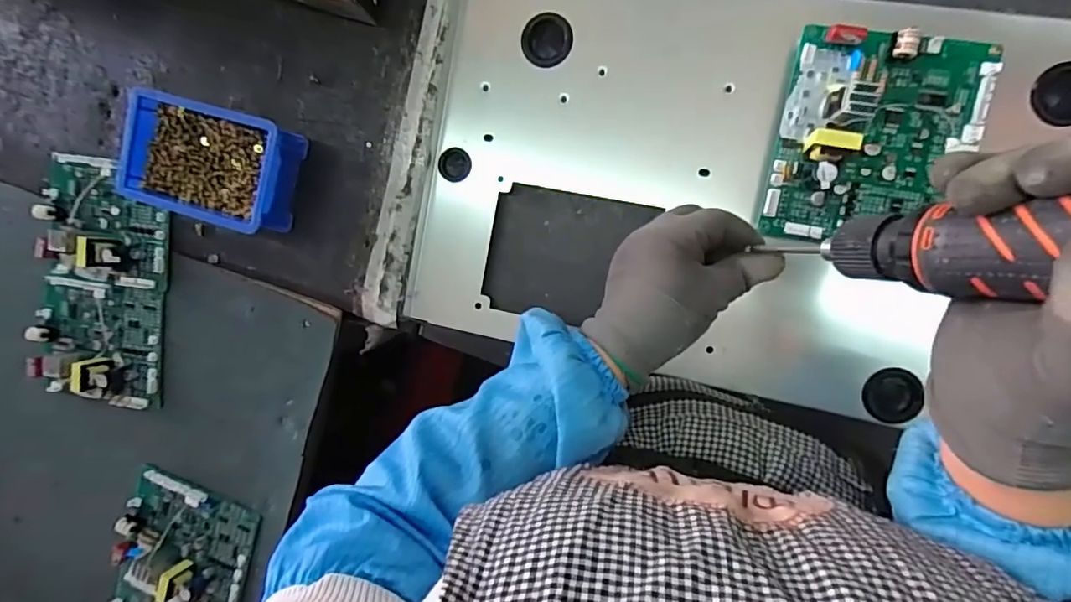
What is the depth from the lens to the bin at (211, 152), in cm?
50.8
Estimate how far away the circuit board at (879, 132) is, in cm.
38.0
